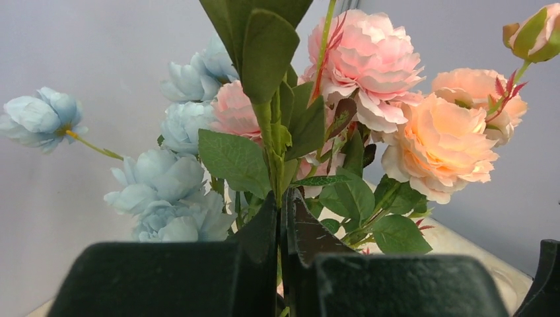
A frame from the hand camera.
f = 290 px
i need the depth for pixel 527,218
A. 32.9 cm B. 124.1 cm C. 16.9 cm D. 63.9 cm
D
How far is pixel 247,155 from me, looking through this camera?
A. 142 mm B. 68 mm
A
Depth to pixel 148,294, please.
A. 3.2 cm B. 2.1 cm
A
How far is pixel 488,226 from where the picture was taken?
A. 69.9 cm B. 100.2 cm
A
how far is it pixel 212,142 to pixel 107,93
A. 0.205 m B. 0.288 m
B
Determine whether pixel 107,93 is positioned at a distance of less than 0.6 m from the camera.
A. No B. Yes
B
